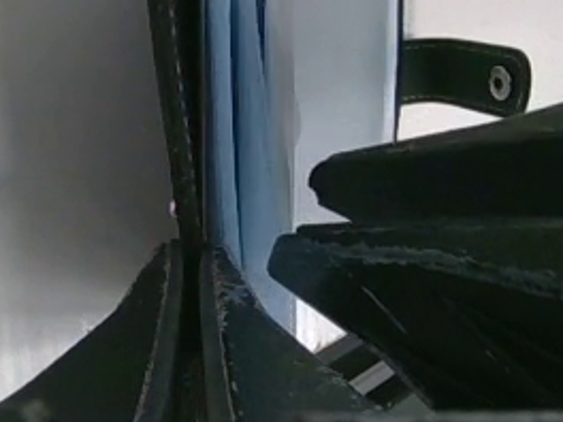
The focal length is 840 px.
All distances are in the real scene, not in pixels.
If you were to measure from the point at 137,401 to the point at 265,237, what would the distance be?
8.1 cm

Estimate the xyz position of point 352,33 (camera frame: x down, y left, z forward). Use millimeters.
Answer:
(-49, -19, 232)

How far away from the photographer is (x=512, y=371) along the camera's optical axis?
0.14m

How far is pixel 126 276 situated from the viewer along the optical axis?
200 mm

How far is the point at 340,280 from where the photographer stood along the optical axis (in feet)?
0.51

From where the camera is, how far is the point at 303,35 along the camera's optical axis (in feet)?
0.71

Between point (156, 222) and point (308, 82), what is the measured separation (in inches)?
2.21

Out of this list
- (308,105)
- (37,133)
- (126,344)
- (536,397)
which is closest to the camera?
(126,344)

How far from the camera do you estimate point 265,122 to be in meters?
0.15

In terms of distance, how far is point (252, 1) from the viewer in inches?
5.47

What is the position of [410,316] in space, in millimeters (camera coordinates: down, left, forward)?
(18, -22, 151)

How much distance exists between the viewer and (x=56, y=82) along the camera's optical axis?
0.560 feet

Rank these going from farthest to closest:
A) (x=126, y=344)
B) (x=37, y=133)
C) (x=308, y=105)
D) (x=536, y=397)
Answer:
(x=308, y=105) > (x=37, y=133) > (x=536, y=397) > (x=126, y=344)

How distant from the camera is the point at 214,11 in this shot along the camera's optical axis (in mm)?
130

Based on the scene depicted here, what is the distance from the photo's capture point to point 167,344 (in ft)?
0.32

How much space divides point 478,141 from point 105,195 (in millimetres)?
83

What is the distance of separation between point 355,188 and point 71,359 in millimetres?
98

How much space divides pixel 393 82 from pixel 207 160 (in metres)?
0.13

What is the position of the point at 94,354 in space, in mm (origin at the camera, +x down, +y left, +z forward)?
(16, 21, 93)

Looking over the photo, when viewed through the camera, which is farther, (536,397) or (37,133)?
(37,133)

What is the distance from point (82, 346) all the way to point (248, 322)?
0.069 feet

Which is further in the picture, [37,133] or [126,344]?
[37,133]
